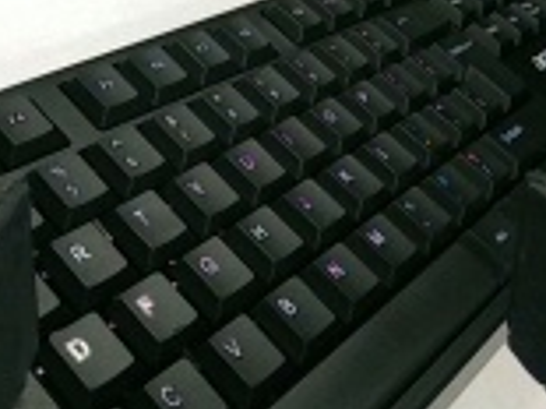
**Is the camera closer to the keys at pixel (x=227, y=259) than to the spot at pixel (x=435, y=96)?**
yes

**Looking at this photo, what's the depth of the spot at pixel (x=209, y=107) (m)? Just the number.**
0.214

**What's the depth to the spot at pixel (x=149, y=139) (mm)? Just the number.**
200

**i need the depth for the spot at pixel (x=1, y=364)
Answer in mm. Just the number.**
89

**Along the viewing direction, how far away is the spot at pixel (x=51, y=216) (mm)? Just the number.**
173

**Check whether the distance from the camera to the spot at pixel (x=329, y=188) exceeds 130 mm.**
yes

